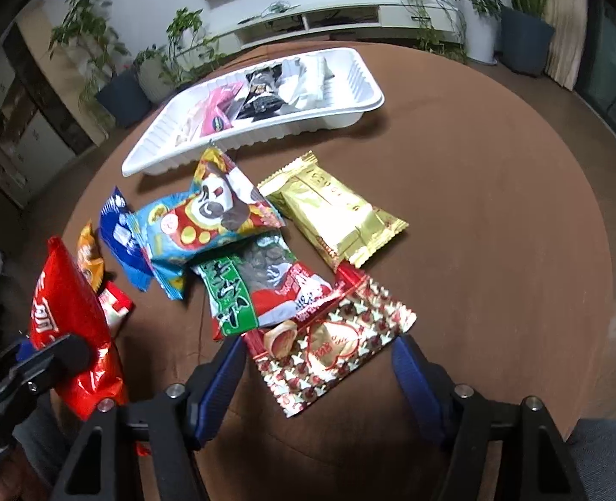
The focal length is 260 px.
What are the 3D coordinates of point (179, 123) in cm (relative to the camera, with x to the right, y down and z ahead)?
(-18.3, -18.4, 31.1)

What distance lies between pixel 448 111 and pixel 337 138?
122mm

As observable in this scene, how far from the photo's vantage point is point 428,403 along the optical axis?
6.7cm

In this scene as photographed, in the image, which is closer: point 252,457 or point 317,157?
point 252,457

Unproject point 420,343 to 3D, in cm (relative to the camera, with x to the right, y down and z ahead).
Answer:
(5.5, 4.4, 11.3)

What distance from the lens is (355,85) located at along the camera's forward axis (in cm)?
24.0

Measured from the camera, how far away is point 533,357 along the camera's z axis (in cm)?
9.1

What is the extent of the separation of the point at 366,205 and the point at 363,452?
0.427 ft

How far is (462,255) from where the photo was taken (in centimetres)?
13.2

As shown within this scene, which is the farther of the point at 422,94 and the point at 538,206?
the point at 422,94

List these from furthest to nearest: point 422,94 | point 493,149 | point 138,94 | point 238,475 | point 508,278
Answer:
point 138,94, point 422,94, point 493,149, point 508,278, point 238,475

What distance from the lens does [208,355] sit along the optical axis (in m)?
0.136

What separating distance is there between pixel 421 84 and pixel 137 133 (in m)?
0.461

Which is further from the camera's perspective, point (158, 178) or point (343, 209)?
point (158, 178)

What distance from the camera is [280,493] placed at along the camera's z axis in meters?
0.086

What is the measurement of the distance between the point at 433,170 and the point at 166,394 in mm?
201

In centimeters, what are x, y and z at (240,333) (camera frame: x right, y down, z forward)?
(-3.3, 4.0, 12.1)

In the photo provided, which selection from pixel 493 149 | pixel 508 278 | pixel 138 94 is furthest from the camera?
pixel 138 94

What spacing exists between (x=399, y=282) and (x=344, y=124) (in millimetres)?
153

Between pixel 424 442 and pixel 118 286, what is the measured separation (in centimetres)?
24.7

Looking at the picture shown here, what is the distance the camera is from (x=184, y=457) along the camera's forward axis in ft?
0.142

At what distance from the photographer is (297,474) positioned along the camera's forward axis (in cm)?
9.1

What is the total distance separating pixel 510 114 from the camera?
0.641 feet
